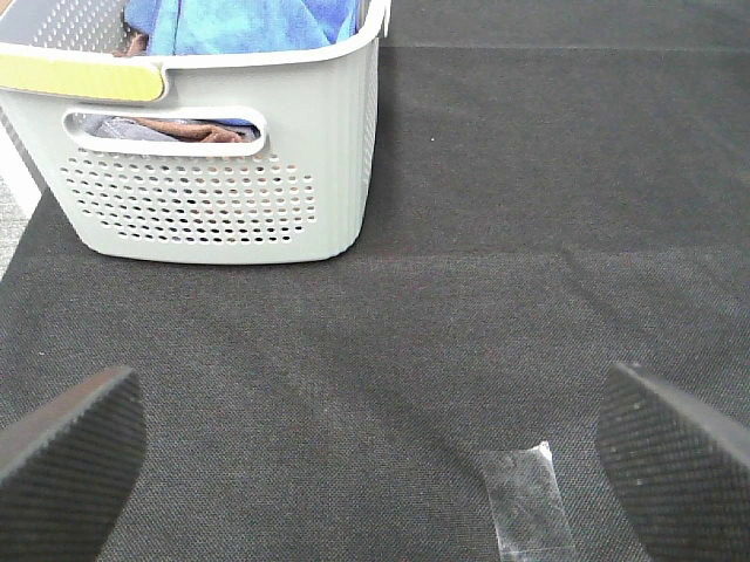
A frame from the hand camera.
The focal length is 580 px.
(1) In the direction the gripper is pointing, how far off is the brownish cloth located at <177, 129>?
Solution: ~39.1 cm
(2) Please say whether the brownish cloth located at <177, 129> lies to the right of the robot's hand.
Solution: nope
